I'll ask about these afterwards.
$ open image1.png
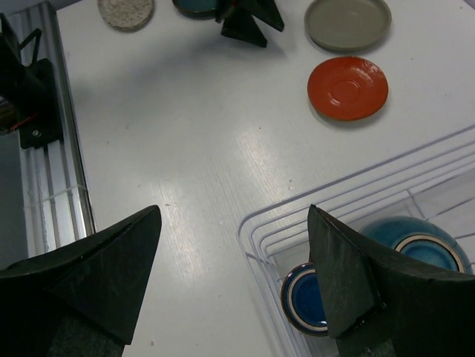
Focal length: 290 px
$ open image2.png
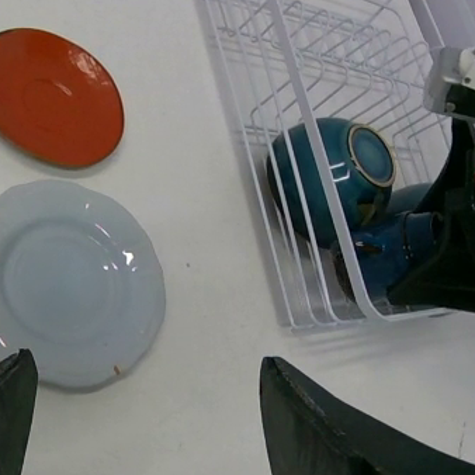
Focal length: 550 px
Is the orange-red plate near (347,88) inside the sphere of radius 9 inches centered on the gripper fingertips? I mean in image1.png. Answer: No.
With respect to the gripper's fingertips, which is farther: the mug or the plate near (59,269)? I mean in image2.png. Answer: The mug.
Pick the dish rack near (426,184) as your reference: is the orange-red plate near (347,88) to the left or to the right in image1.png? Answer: Left.
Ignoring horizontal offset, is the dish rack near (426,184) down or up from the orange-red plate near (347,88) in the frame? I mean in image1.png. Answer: Down.
